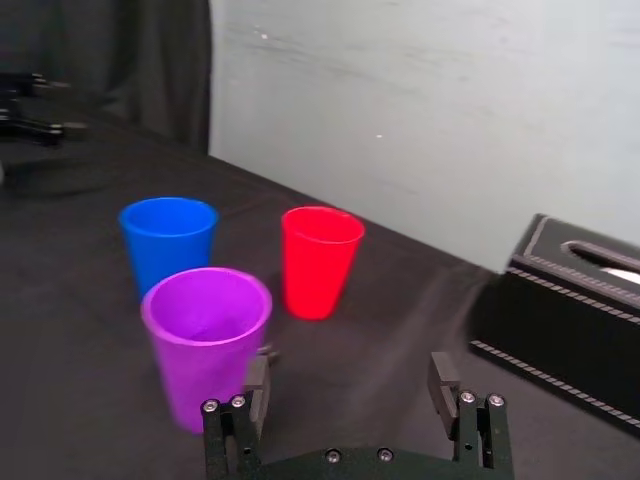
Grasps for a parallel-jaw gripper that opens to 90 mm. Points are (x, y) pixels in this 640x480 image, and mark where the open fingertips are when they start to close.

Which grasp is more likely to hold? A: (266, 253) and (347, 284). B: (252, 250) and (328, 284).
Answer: A

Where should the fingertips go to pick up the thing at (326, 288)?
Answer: [[267, 246], [368, 264]]

